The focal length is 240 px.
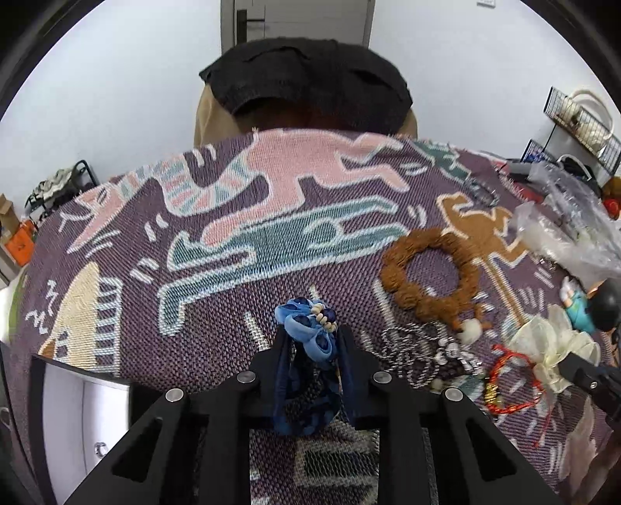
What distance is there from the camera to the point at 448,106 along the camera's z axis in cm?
72.3

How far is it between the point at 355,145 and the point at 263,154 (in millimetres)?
118

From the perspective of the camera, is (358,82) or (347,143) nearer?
(347,143)

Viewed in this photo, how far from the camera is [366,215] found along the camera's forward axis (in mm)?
220

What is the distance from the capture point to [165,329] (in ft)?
0.47

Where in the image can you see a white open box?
(78, 407)

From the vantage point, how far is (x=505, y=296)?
0.577ft

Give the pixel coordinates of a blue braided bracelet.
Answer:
(306,320)

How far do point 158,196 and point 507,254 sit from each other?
1.330 feet

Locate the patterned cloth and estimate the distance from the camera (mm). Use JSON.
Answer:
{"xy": [241, 248], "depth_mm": 187}

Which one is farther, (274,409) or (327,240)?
(327,240)

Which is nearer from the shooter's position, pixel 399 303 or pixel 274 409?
pixel 274 409

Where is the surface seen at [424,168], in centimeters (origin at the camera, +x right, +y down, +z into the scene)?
(15.3, -13.9, 28.1)

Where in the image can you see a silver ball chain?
(411, 345)

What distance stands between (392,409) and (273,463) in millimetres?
91

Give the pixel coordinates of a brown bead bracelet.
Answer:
(427, 280)

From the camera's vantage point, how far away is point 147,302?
0.499ft

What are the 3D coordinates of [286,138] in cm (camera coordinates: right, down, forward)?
(-3.1, -15.7, 25.4)

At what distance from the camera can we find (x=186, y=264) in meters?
0.17

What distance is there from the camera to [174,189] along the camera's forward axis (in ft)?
0.75

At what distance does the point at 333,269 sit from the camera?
18.1cm

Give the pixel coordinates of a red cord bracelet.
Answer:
(509,381)

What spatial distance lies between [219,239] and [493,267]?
26.7 centimetres
